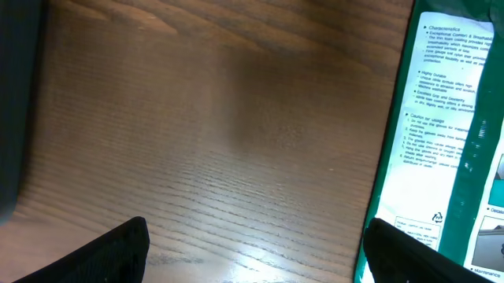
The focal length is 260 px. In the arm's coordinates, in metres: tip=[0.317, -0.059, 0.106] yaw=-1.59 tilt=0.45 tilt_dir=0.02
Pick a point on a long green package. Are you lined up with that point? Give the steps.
Long green package: pixel (449, 118)
Spot straight below the gripper: (255, 182)
Error right in the picture ≈ 0.143 m
Error up in the picture ≈ 0.052 m
Picture right, in the arm's axes = (cos(yaw), sin(yaw)) = (cos(-1.59), sin(-1.59)) = (-0.019, -1.000)
Picture up, in the arm's axes = (-sin(yaw), cos(yaw)) = (1.000, -0.019)
Move = error right * picture right + error up * picture up = 0.143 * (-0.019, -1.000) + 0.052 * (1.000, -0.019) = (0.049, -0.144) m
Goal = tip + move = (0.317, -0.059) + (0.049, -0.144) = (0.366, -0.203) m
Distance to move = sqrt(0.049^2 + (-0.144)^2) = 0.152 m
Lined up (within 0.02 m)? 0.152 >= 0.02, so no
